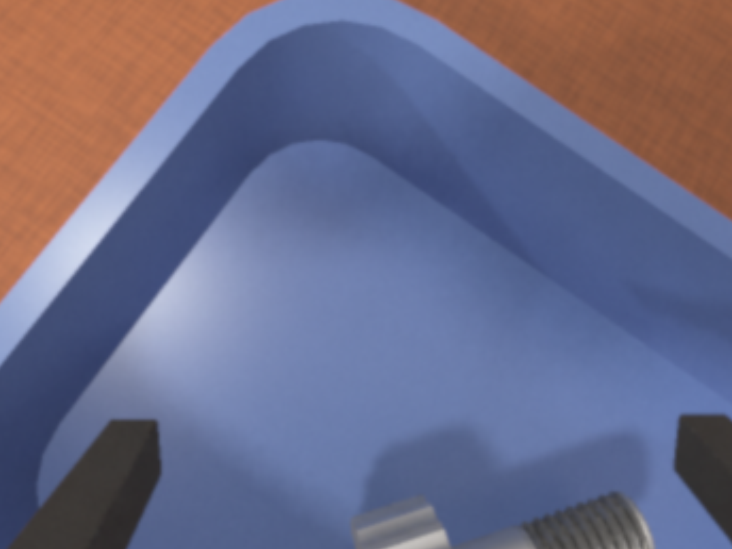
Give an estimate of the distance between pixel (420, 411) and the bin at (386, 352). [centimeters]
about 2.0 cm
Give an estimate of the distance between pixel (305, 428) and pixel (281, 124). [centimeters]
about 8.7 cm
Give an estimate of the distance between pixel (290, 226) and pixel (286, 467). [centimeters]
about 7.0 cm
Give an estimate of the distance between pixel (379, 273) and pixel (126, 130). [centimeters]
about 8.9 cm
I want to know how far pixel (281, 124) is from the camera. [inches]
about 7.8 in
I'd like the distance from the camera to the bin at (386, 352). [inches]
about 8.4 in
